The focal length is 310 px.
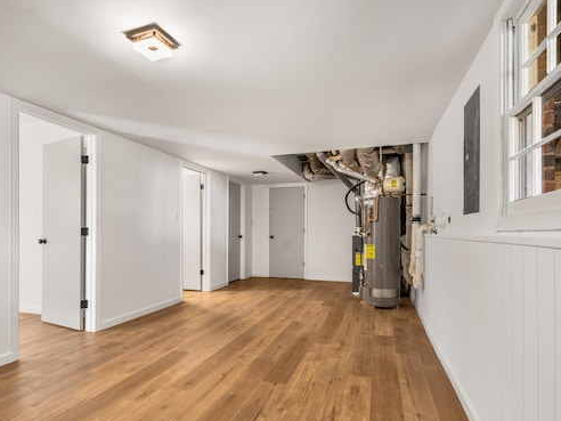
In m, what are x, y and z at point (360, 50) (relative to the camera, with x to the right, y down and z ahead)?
(0.46, -0.92, 1.85)

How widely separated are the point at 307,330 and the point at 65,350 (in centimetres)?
228

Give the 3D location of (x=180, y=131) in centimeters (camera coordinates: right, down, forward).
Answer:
(-108, -84, 331)

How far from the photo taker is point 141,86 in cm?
224

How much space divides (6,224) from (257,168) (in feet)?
11.7

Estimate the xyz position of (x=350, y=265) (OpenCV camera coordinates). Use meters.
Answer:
(1.40, 1.12, 6.24)

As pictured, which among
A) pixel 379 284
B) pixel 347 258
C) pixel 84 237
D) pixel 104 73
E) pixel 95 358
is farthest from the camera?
pixel 347 258

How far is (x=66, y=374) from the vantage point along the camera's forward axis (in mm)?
2168

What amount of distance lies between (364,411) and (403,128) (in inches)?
105

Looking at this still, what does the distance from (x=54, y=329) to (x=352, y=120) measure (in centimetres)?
382

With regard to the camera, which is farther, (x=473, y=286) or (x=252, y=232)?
(x=252, y=232)

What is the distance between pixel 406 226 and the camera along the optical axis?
4437 millimetres

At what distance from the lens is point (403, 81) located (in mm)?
2251

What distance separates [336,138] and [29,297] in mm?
4391

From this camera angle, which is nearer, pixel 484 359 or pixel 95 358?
pixel 484 359

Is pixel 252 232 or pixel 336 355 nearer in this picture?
pixel 336 355

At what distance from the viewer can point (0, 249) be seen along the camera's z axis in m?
2.31

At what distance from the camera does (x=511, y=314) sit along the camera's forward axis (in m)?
1.25

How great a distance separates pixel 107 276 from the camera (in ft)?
10.7

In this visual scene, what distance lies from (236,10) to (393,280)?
12.1 feet

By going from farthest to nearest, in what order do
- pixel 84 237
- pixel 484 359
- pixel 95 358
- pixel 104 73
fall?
pixel 84 237
pixel 95 358
pixel 104 73
pixel 484 359

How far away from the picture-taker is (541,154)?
50.0 inches

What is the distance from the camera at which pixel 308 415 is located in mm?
1724
